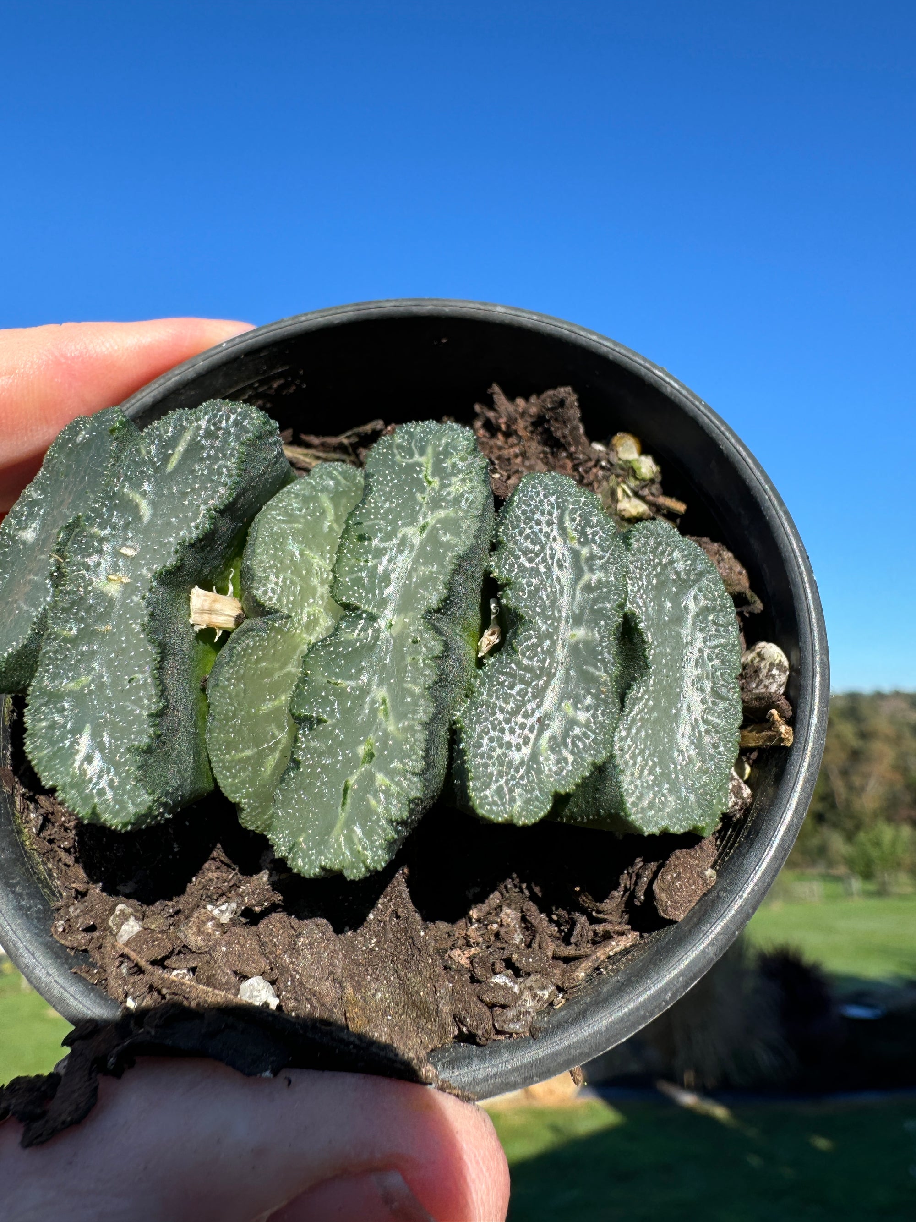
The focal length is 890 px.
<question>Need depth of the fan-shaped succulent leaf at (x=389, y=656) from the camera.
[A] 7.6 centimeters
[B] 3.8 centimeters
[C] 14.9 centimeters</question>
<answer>A</answer>
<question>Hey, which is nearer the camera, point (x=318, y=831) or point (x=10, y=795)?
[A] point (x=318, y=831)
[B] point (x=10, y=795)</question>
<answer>A</answer>
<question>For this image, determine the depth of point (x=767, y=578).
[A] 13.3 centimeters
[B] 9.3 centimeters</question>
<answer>B</answer>
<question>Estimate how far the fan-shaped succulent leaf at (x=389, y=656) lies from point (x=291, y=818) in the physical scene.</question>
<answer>1.6 centimeters</answer>
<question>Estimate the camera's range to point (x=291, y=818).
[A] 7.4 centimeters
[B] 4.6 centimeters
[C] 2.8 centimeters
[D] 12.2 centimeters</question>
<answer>A</answer>
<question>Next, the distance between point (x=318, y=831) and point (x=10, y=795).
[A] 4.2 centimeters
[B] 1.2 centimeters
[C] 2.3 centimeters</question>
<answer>A</answer>
